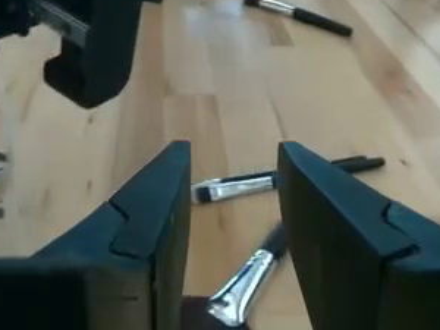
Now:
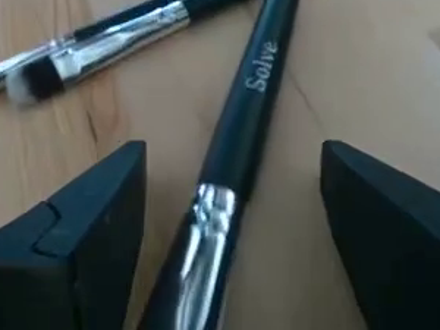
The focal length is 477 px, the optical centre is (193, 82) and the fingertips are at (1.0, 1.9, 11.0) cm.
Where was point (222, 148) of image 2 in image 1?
[270, 238]
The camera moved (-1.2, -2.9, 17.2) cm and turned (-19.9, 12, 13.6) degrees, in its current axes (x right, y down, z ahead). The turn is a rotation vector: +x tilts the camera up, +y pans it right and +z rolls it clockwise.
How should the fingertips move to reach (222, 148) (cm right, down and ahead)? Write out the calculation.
Match in image 1: (270, 238)
Lens distortion: small
Corrected for the turn = (270, 238) rotated by (19.9, -12, -13.6) degrees = (181, 58)
Shift in y = 58 − 148 = -90 px
Pixels from centre = 58 − 82 = -24 px
Depth = (focal length × move down − pixels from centre × move ahead) / shift = (477 × (-2.9) − (-24) × 17.2) / (-90) = (-1383.3 − (-412.8)) / (-90) = -970.5 / (-90) = 10.8 cm
Right of the camera = (x − centre x) × depth / focal length = (222 − 193) × 10.8 / 477 = 0.7 cm
Down from the camera = (y − centre y) × depth / focal length = (148 − 82) × 10.8 / 477 = 1.5 cm
Offset = (right, down, depth) − fingertips = (0.7, 1.5, 10.8) − (1.0, 1.9, 11.0) = (-0.3, -0.4, -0.2) cm
Would closing now pinch that exact spot? yes
